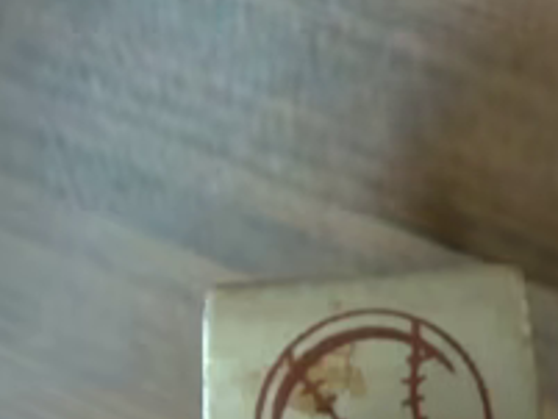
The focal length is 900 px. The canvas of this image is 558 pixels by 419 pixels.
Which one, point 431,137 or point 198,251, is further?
point 198,251

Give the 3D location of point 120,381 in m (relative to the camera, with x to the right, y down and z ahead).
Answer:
(-0.028, 0.031, 0.167)

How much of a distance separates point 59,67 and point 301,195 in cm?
3.6

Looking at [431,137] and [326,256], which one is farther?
[326,256]

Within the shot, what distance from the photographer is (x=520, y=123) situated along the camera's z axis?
0.096m

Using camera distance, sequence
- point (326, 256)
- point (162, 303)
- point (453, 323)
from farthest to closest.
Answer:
1. point (162, 303)
2. point (326, 256)
3. point (453, 323)

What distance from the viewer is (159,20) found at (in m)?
0.109

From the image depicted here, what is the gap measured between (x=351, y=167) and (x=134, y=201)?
0.121ft

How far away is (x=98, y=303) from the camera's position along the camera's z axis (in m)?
0.153

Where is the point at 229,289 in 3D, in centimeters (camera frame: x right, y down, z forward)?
(-0.5, 0.8, 9.0)

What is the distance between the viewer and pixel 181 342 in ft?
0.493

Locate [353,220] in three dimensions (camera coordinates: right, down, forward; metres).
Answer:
(0.010, 0.001, 0.116)

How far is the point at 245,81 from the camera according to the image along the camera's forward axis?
4.30 inches

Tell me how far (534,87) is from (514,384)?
0.102ft

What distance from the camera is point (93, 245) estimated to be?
143 millimetres

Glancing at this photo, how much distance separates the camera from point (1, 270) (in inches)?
6.27

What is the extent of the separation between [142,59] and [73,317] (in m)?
0.061

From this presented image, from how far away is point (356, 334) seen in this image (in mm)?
85

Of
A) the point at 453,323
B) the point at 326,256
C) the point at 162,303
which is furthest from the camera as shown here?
the point at 162,303

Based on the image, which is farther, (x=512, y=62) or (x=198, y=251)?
(x=198, y=251)

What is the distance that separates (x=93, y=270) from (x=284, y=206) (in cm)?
4.2

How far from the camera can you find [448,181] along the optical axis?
0.105 m

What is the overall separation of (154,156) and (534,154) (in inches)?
2.07
